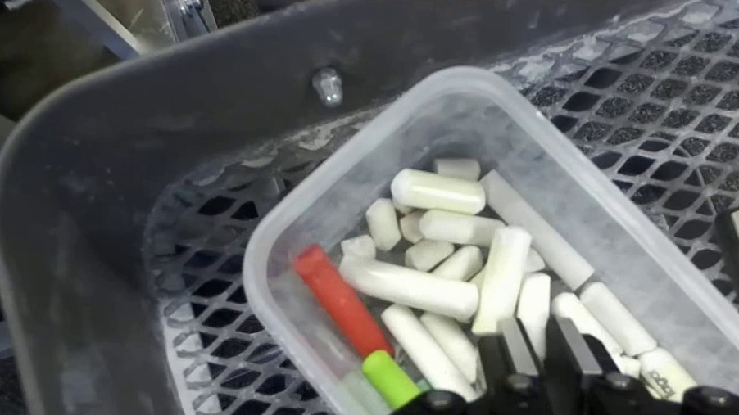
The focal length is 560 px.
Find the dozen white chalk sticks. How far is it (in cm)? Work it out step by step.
Location: (410, 286)
Edge pixels: (339, 270), (478, 305)
Size in pixels = sqrt((478 - 339)**2 + (305 - 270)**2) = 143 px
Real size ~ 4.4 cm
Depth = focal length * real size / size in pixels = 560 * 4.4 / 143 = 17.2 cm
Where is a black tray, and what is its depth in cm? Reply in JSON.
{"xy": [149, 101], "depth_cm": 14.5}
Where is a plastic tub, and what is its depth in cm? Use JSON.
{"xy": [464, 78], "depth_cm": 14.6}
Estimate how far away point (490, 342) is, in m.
0.151
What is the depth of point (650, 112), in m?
0.194
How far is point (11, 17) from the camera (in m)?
0.564
